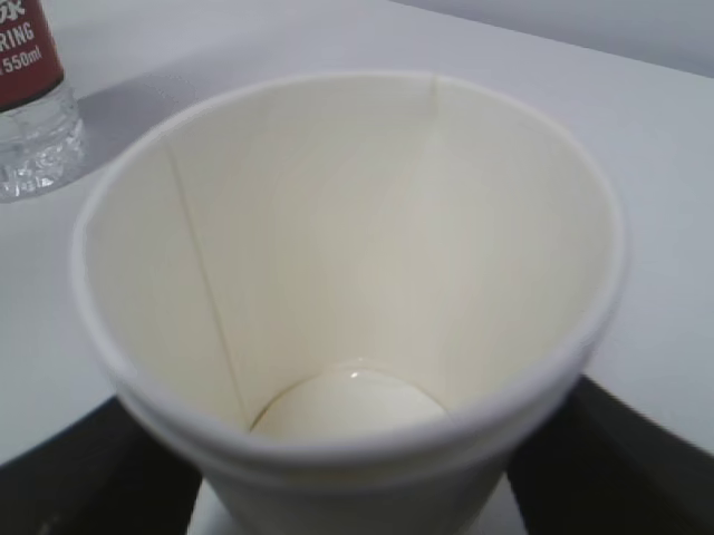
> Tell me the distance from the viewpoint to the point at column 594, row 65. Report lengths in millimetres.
That's 328 millimeters.
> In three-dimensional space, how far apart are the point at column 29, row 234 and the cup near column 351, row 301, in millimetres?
Estimated: 147 millimeters.
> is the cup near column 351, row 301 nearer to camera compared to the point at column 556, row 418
No
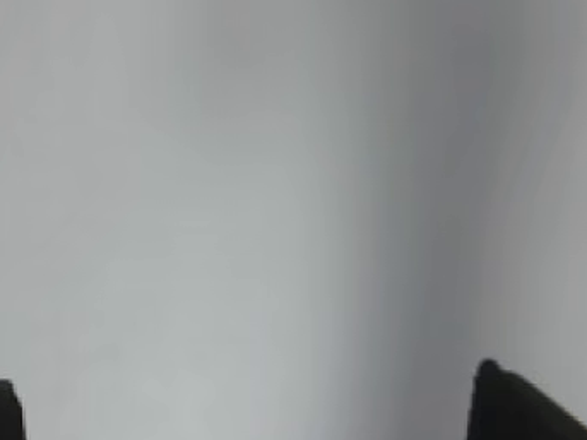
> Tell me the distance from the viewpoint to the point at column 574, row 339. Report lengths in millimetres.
That's 308 millimeters.
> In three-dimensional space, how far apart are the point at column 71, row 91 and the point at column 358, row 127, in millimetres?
Estimated: 103 millimeters.
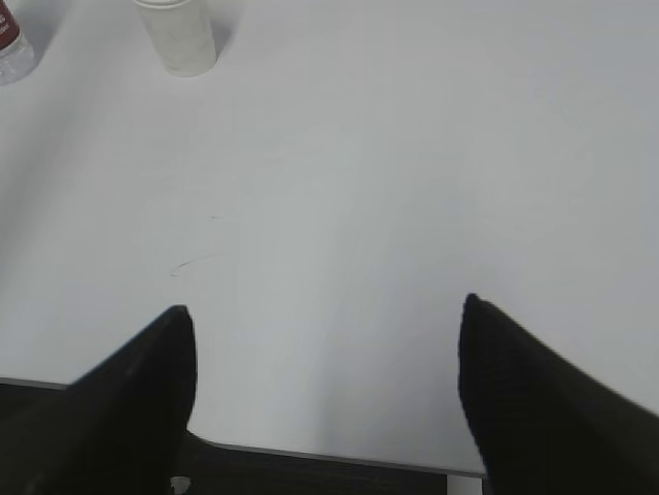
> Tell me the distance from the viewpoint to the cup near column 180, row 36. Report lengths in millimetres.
That's 444 millimeters.
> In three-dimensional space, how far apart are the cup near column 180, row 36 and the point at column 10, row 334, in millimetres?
Estimated: 273 millimeters.
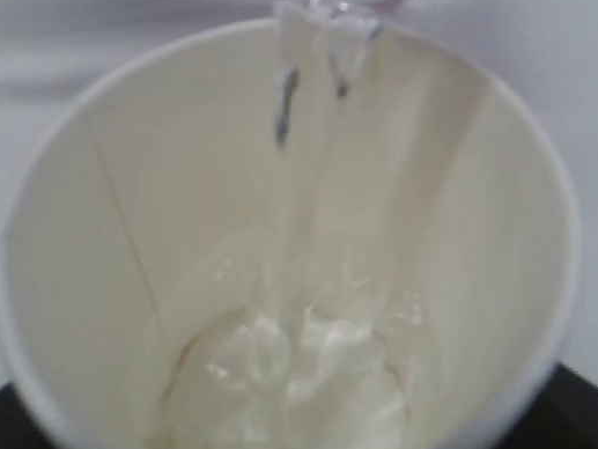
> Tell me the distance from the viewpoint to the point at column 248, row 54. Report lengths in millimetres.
That's 103 millimeters.
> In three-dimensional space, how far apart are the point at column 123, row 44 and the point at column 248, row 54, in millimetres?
Estimated: 199 millimeters.
